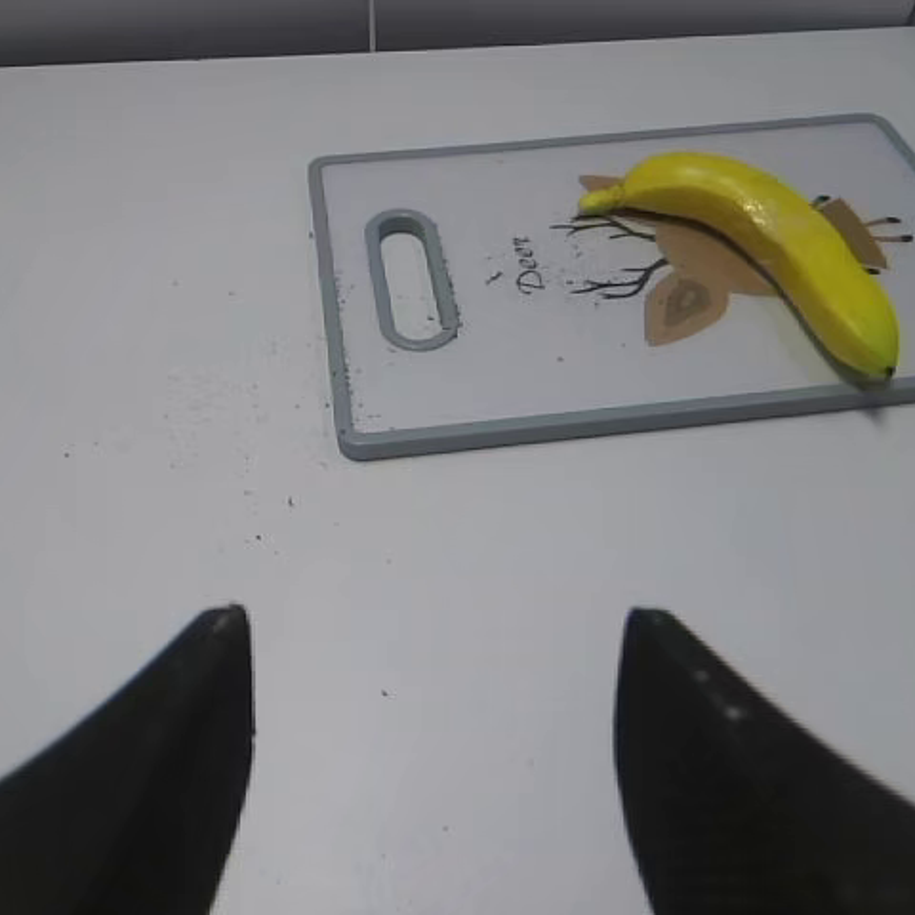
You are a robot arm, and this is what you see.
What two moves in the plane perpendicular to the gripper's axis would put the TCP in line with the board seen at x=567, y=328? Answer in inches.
Right 2.8 in and down 1.8 in
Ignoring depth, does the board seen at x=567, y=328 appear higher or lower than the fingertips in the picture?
Higher
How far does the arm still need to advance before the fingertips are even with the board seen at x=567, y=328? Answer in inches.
14.1 in
